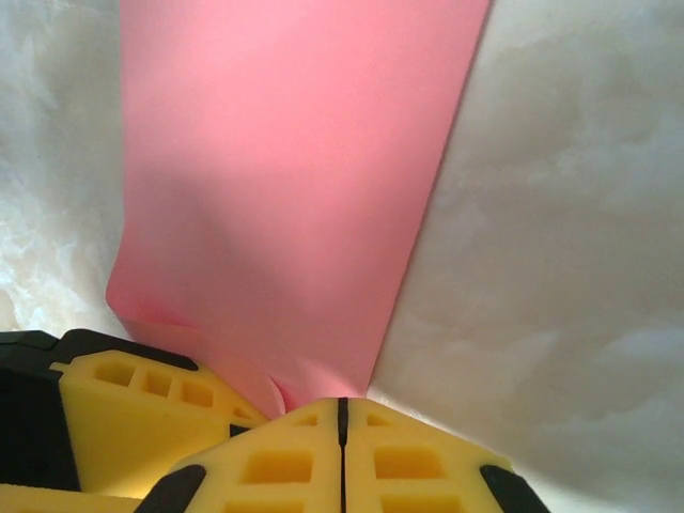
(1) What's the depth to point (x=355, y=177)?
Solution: ~89 millimetres
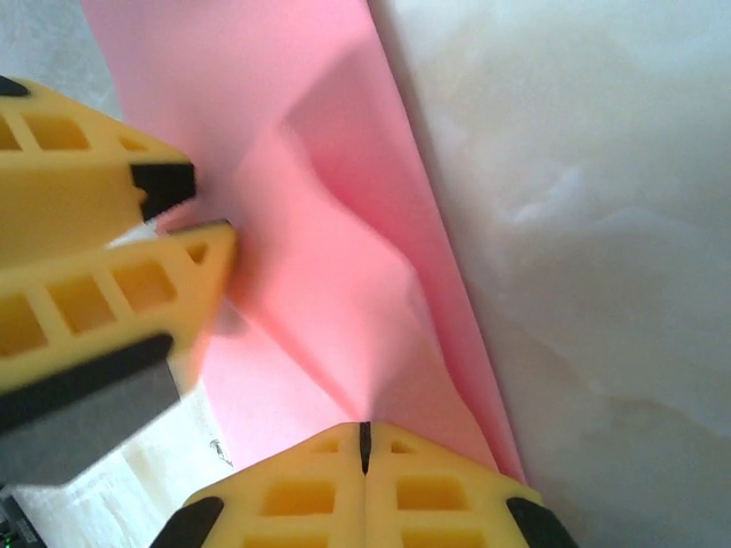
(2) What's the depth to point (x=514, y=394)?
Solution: ~73 millimetres
